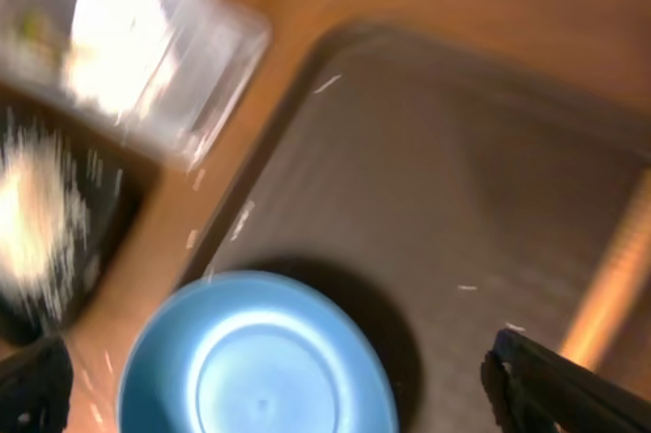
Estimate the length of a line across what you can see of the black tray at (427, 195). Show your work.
Actual size ~ 26.7 cm
Edge pixels: (276, 115), (574, 311)
Apparent size = sqrt((574 - 276)**2 + (311 - 115)**2) = 357 px
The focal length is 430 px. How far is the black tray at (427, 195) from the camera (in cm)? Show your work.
Depth = focal length * actual size / apparent size = 430 * 26.7 / 357 = 32.2 cm
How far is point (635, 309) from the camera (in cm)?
27.8
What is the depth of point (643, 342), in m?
0.28
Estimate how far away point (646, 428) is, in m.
0.06
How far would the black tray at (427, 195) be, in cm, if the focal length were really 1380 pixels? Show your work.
Depth = focal length * actual size / apparent size = 1380 * 26.7 / 357 = 103.2 cm
